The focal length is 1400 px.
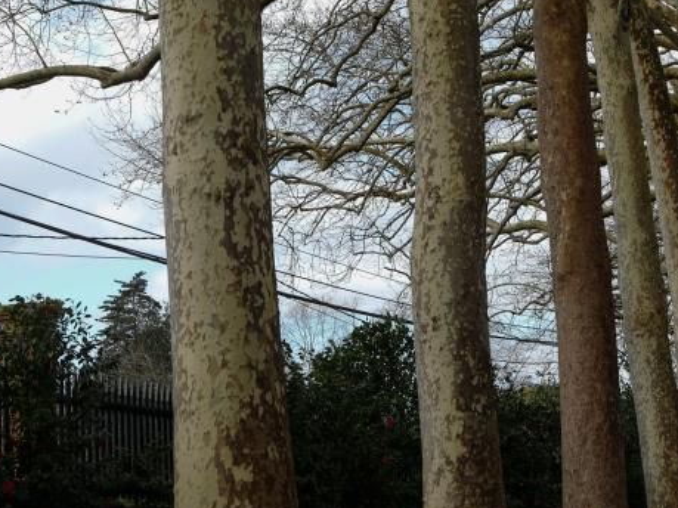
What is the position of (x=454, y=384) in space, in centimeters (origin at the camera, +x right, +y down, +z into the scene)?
(84, 96, 1030)

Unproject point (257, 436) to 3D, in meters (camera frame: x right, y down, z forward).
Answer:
(-0.41, 0.93, 7.08)

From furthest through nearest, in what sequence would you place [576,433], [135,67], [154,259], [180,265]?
[154,259], [135,67], [576,433], [180,265]

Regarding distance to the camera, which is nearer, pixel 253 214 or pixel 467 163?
pixel 253 214

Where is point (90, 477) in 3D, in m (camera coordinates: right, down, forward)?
(-2.14, 1.93, 11.92)

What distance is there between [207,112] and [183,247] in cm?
73

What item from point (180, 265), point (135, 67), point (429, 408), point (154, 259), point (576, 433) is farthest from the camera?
point (154, 259)

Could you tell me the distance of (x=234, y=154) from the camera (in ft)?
24.1

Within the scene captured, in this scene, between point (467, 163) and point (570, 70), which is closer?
point (467, 163)

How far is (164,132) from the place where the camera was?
759 cm

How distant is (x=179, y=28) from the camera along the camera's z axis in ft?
24.7

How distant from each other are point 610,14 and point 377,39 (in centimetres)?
507

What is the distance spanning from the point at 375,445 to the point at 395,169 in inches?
342

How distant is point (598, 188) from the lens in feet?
44.7

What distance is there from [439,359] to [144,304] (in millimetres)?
46531

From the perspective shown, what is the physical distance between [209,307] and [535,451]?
1631 cm

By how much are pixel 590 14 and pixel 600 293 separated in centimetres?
605

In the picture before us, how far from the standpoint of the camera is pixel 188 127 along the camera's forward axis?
7.36 metres

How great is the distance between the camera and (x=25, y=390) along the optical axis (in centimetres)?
1172

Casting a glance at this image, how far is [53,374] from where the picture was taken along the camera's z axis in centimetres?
1204

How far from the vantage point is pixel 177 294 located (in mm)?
7290

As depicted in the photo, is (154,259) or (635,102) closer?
(635,102)

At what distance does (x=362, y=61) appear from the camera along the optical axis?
22314 millimetres
